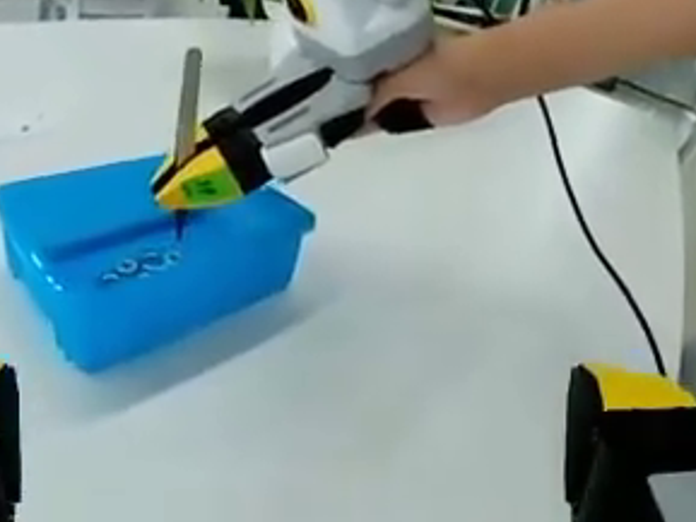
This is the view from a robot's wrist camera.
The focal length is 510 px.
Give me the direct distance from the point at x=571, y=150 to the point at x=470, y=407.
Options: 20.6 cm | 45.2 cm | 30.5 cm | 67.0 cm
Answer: 67.0 cm
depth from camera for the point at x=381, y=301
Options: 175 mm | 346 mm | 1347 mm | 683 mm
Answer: 346 mm
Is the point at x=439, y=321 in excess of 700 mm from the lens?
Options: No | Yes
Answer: No
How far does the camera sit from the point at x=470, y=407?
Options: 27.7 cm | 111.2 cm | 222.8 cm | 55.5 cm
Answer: 27.7 cm
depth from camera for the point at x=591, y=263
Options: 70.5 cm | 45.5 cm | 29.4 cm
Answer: 45.5 cm
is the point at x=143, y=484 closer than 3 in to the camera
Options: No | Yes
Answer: No
